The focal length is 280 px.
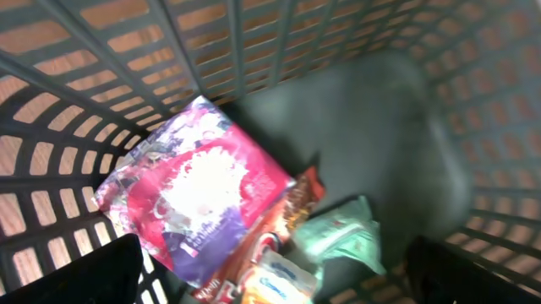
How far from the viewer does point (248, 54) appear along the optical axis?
209 millimetres

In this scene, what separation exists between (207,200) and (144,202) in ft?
0.172

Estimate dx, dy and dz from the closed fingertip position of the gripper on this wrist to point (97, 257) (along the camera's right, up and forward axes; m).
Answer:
(-0.047, 0.005, -0.021)

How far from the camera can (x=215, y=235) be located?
0.792ft

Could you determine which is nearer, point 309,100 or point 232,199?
point 232,199

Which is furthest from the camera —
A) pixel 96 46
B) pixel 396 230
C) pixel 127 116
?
pixel 396 230

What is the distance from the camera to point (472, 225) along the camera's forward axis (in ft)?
0.989

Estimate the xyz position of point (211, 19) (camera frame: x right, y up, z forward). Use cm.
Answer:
(-3.4, 7.5, 15.3)

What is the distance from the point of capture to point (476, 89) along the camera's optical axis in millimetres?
274

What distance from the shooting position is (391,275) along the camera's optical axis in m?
0.284

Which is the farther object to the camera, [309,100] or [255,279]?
[309,100]

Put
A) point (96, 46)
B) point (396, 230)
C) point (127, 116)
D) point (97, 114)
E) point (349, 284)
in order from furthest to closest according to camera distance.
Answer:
1. point (396, 230)
2. point (349, 284)
3. point (127, 116)
4. point (97, 114)
5. point (96, 46)

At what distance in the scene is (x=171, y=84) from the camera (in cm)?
20.7

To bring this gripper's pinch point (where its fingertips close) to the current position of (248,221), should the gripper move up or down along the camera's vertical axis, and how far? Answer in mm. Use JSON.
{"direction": "down", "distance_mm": 28}

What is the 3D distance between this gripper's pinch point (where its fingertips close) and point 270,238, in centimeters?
16.5

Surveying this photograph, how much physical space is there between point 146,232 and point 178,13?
6.95 inches

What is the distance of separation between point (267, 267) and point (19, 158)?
0.628 feet

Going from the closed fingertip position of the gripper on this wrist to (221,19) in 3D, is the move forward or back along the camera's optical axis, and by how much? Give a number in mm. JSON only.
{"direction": "forward", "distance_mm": 61}

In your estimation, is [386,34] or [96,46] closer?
[96,46]

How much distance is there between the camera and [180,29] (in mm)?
151

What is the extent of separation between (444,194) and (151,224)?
0.324 metres

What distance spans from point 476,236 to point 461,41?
0.655 ft

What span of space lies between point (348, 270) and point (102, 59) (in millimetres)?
298

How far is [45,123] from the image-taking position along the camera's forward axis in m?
0.170

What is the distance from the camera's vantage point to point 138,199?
0.230 m

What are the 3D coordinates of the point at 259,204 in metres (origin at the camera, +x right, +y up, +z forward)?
(-0.012, -0.047, 0.250)

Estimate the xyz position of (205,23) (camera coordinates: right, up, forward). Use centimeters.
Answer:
(-3.8, 7.3, 15.5)
